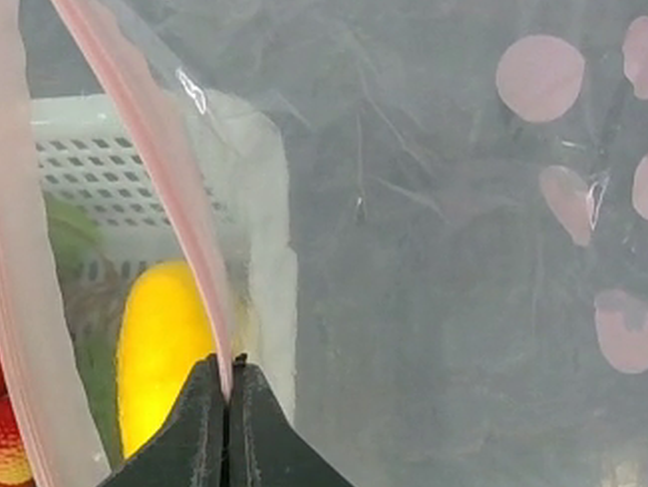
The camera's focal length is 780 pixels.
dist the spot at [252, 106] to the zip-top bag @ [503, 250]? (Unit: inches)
Roughly 5.4 inches.
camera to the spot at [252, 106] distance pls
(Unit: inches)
Roughly 15.1 inches.
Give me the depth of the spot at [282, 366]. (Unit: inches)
Roughly 10.4 inches.
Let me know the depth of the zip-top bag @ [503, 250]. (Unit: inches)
Roughly 14.0 inches.
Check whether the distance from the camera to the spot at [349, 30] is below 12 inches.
Nope.
